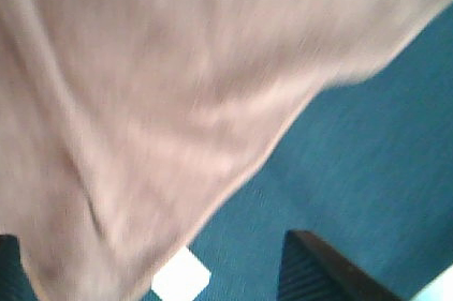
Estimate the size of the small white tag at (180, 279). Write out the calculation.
True span ~ 3.1 cm
Edge pixels: (162, 299), (199, 261)
Apparent span = sqrt((199 - 162)**2 + (299 - 261)**2) = 53 px
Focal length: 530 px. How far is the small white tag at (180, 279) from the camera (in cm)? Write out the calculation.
Distance = focal length * true span / apparent span = 530 * 3.1 / 53 = 31.0 cm
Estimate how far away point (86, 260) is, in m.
0.293
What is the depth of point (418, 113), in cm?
32.4
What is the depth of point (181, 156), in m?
0.291
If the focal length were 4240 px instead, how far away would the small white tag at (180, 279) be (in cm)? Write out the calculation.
Distance = focal length * true span / apparent span = 4240 * 3.1 / 53 = 248.0 cm
